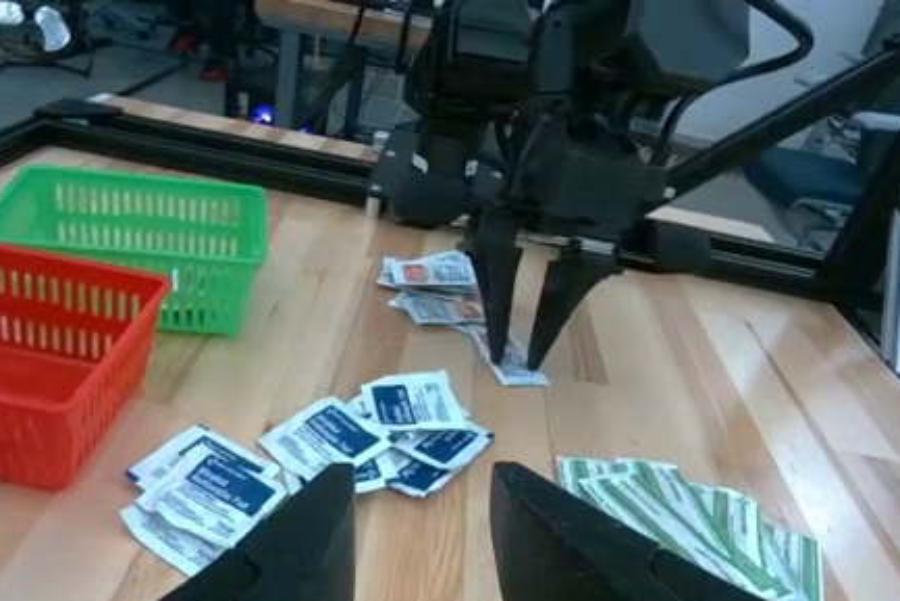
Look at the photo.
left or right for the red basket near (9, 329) left
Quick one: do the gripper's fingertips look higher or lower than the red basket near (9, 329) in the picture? lower
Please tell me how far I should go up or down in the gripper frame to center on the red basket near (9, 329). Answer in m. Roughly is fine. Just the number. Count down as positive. 0.04
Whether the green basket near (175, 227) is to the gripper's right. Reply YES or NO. NO
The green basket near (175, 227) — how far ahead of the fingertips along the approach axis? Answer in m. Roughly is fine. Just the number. 0.37
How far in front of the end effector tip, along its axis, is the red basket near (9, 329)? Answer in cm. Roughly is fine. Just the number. 25
